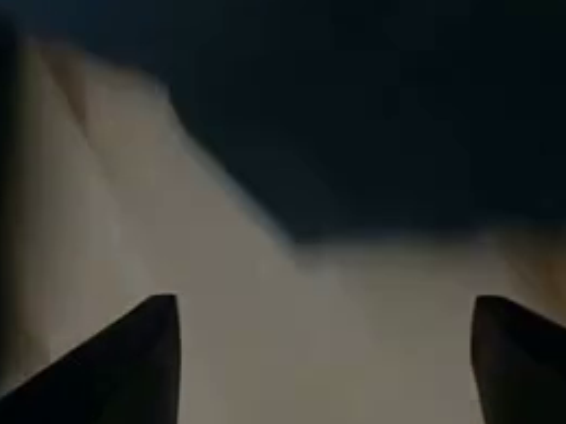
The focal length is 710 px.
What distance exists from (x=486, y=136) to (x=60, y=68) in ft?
0.382

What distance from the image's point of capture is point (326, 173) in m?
0.176

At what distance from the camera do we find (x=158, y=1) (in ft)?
0.554

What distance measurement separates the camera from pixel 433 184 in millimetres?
168

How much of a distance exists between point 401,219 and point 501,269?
0.026 meters

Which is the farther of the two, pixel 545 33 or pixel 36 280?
pixel 36 280

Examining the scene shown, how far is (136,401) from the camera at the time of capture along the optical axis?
79 millimetres

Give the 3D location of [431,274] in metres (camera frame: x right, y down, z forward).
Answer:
(0.035, 0.015, 0.171)

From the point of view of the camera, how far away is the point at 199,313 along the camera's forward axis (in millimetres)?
193

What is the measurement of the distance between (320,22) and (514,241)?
6.8 centimetres

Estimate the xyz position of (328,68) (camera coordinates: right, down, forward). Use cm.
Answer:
(1.1, -3.4, 17.1)

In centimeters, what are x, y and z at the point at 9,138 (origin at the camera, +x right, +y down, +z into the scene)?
(-8.0, -2.2, 20.6)

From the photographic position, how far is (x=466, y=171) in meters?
0.165

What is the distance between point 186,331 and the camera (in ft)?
0.639

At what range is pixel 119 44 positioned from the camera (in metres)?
0.175

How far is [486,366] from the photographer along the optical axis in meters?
0.102

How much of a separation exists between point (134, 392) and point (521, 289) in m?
0.112

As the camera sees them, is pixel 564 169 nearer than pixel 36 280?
Yes

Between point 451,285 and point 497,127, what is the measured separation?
3.8 centimetres
